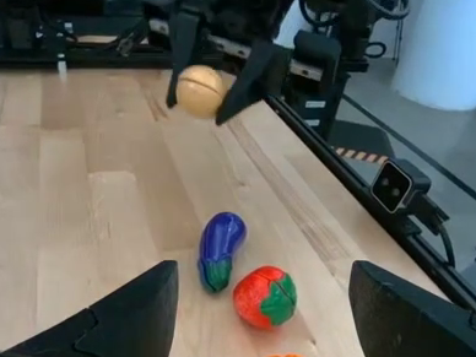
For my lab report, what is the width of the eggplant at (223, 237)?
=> About 1.1 in.
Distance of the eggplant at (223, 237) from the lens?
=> About 12.7 in.
